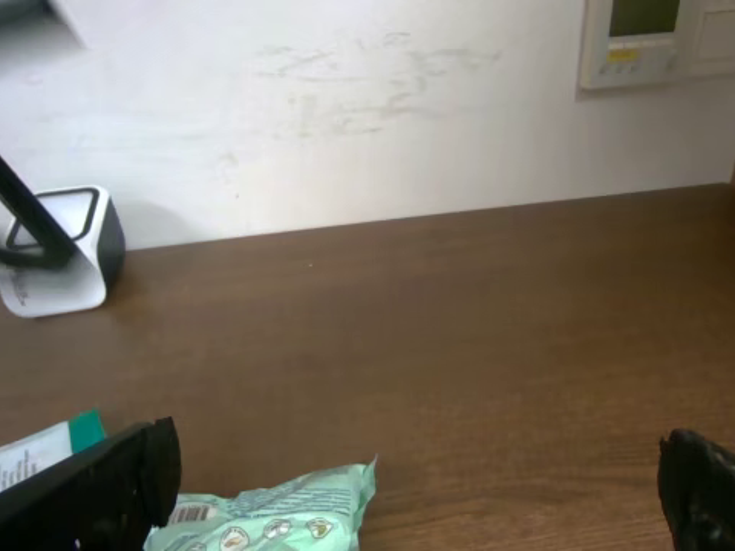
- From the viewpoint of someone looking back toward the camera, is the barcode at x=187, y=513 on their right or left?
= right
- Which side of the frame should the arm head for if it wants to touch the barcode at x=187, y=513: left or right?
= left
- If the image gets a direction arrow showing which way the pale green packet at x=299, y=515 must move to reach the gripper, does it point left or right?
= right
